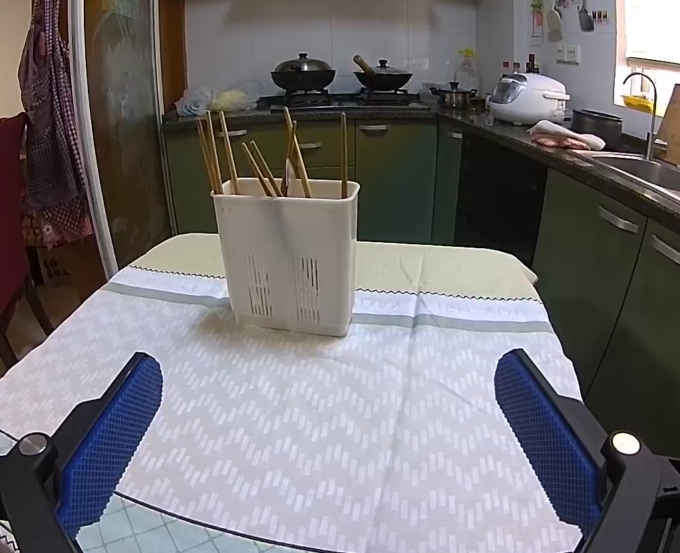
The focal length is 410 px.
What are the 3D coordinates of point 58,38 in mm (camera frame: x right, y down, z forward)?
(-911, -751, 921)

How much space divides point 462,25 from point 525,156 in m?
1.492

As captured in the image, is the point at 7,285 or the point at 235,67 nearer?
the point at 7,285

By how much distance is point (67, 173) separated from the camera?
1088 mm

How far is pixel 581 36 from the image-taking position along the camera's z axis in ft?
4.355

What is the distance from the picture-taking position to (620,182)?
746mm

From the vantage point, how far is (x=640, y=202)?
2.229 feet

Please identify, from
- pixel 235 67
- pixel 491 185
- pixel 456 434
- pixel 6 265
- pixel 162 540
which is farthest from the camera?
pixel 235 67

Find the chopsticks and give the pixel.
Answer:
[262, 166]

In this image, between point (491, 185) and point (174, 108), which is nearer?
point (491, 185)

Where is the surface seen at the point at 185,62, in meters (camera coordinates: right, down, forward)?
(-0.861, -1.183, 1.944)

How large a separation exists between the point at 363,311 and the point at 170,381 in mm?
233

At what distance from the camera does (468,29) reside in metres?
2.073

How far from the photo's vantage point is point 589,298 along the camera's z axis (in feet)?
2.921

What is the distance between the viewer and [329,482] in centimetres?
28.3

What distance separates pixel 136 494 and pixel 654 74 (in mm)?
1784

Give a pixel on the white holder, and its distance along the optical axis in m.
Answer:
[289,259], 0.401 m

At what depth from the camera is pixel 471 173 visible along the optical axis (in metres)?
1.518

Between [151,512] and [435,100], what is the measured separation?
7.332 feet
